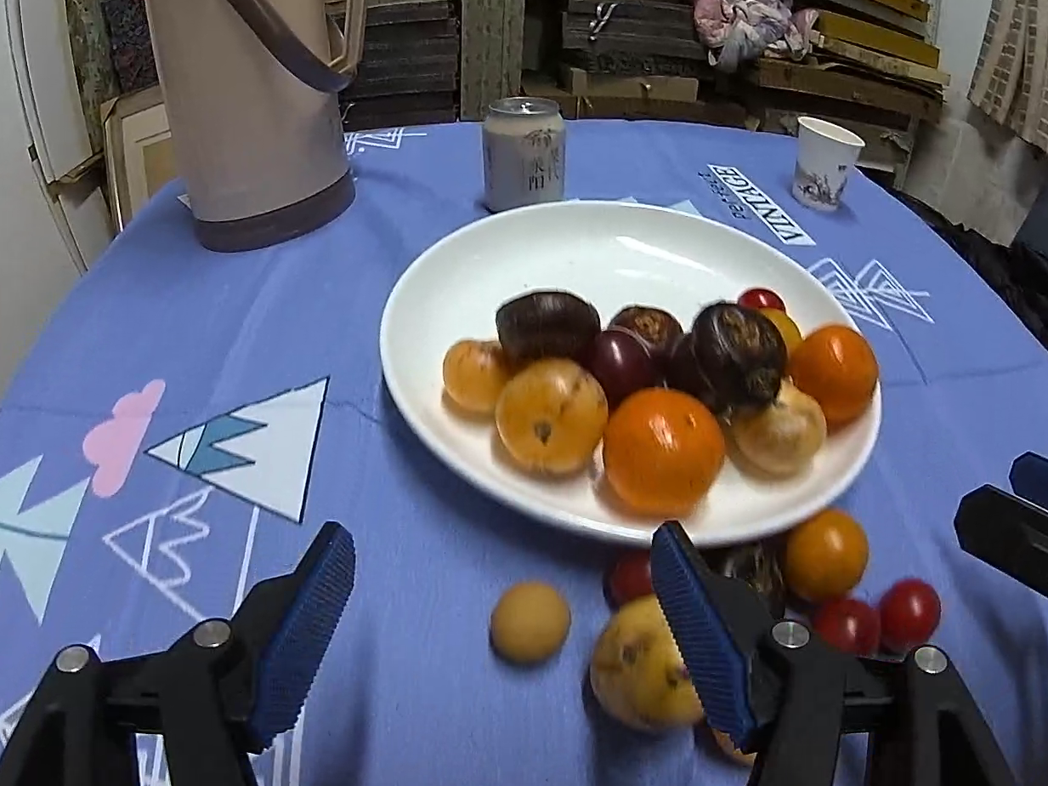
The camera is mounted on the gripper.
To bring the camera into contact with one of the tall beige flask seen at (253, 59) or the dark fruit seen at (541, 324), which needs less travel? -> the dark fruit
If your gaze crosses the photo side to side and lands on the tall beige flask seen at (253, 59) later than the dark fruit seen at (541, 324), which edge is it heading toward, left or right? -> left
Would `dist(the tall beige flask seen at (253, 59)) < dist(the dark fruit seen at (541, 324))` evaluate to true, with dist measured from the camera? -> no
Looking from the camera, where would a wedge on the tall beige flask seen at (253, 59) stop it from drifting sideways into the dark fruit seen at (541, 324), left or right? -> right
